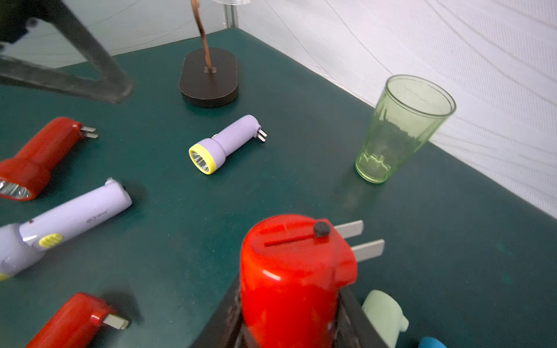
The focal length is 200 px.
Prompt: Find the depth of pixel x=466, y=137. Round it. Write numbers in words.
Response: Fifteen inches

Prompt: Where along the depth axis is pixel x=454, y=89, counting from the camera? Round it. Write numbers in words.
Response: Fourteen inches

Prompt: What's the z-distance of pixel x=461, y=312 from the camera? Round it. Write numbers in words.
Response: Nine inches

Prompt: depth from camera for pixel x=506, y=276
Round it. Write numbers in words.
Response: Eleven inches

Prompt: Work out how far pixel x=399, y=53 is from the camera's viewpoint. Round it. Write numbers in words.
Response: Sixteen inches

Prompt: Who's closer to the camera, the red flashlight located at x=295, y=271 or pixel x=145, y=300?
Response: The red flashlight located at x=295, y=271

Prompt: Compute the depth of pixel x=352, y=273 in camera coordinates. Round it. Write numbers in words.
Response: Three inches

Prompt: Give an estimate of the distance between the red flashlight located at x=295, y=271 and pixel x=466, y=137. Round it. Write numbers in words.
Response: Nineteen inches

